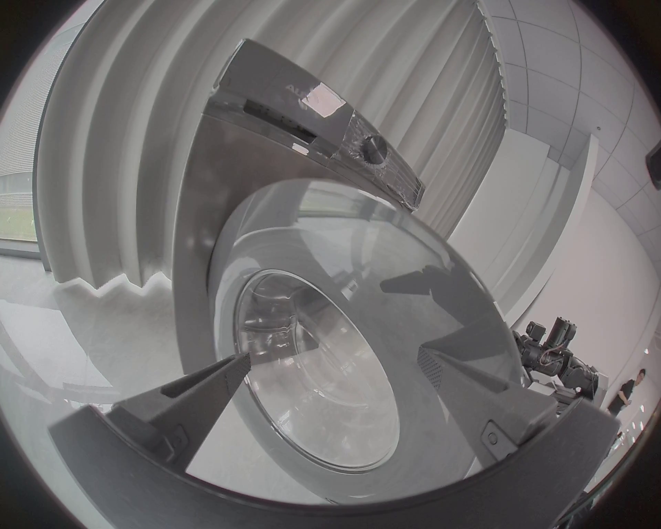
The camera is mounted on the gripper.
how about the spot at (188, 282), is it farther than 50 cm from the camera
(yes/no) -> No.
how about the spot at (337, 148), is it farther than 49 cm from the camera
(yes/no) -> No.
how about the spot at (465, 194), is it farther than 100 cm from the camera
(yes/no) -> Yes.
how about the spot at (207, 323), is it farther than 80 cm from the camera
(yes/no) -> No.
how about the spot at (261, 106), is it farther than 41 cm from the camera
(yes/no) -> No.
how about the spot at (279, 147), is it farther than 50 cm from the camera
(yes/no) -> No.
Depth reading at the spot at (457, 189)? Answer in centimetres. Leave out the unit. -> 151.3
